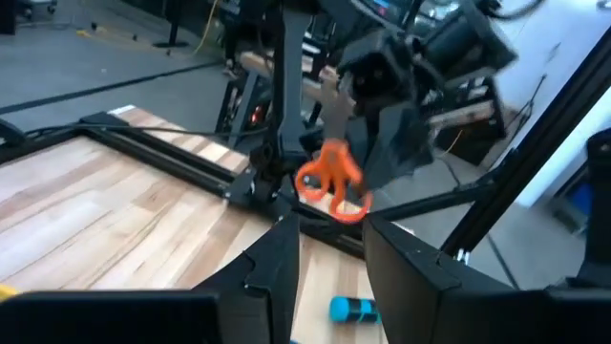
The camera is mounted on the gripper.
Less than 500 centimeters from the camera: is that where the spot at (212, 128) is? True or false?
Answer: True.
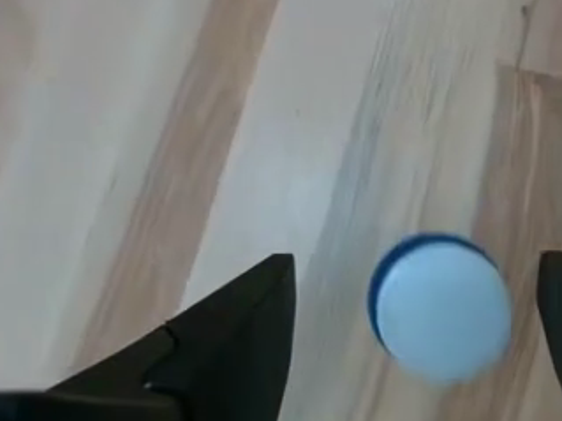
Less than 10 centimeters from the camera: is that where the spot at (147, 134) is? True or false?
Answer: False.
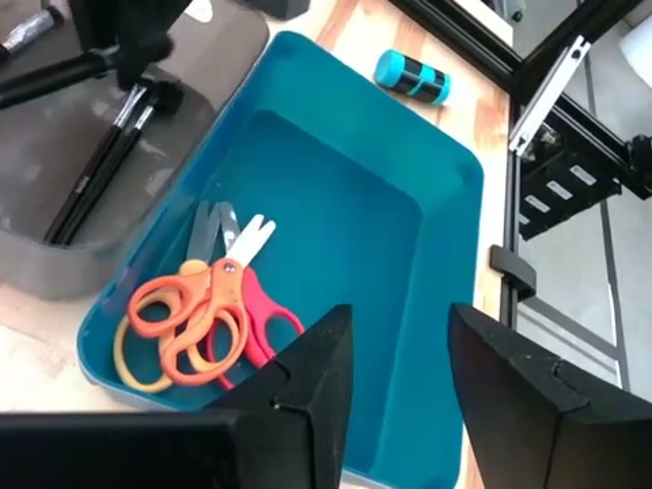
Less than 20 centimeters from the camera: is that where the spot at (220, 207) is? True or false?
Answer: False.
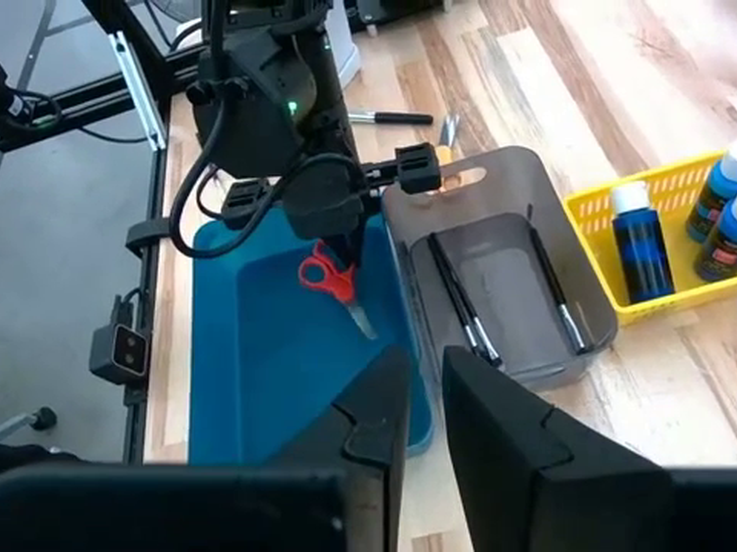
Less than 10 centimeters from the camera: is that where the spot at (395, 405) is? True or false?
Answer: True.
